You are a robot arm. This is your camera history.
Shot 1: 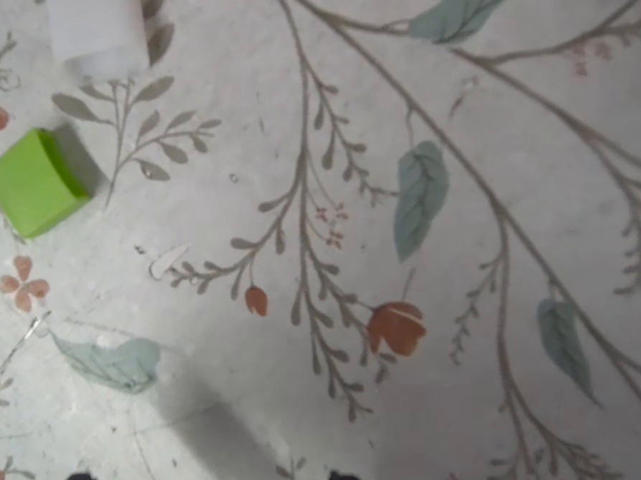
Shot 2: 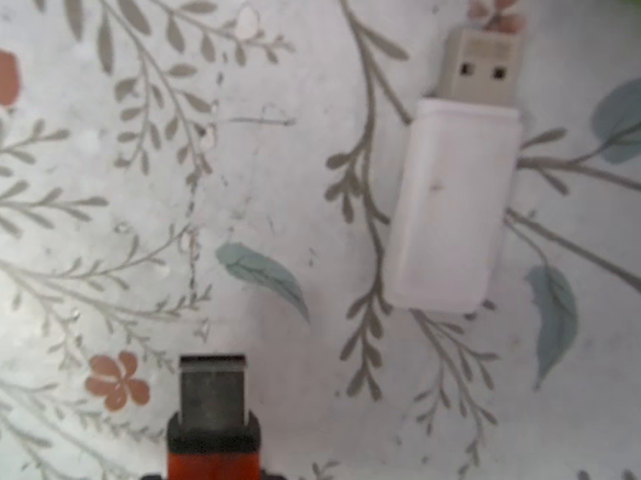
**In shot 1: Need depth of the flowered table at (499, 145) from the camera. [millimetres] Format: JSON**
{"estimate_mm": 110}

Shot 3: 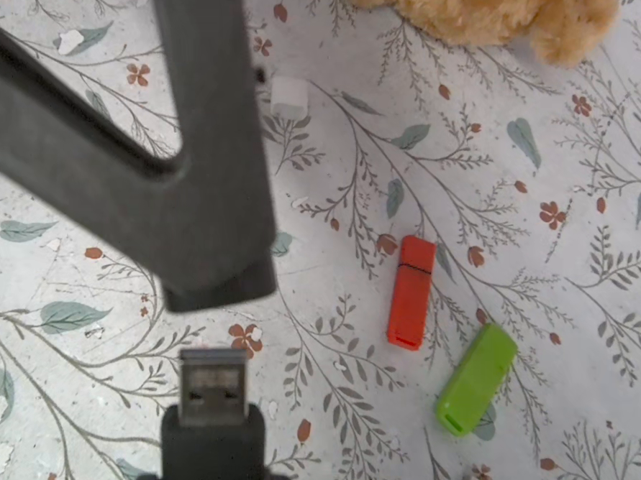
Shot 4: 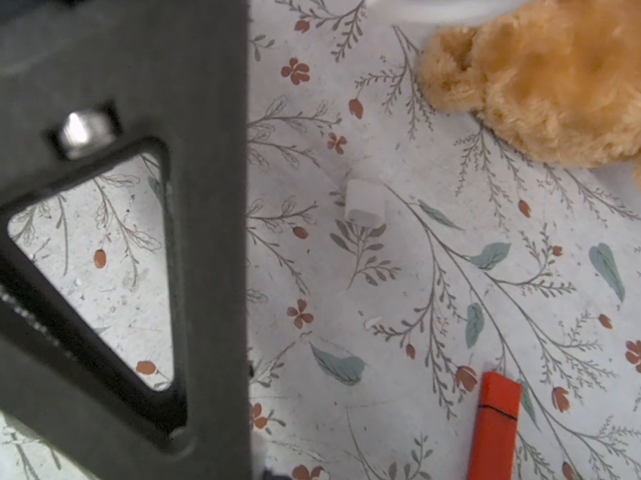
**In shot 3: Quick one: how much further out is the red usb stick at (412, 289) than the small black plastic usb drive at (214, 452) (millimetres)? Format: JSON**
{"estimate_mm": 182}

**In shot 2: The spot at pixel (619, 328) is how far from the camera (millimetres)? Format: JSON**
{"estimate_mm": 126}

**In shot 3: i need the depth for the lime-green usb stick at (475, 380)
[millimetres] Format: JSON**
{"estimate_mm": 269}

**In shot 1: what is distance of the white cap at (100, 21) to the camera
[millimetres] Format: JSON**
{"estimate_mm": 96}

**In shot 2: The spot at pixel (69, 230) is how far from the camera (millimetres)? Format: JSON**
{"estimate_mm": 89}

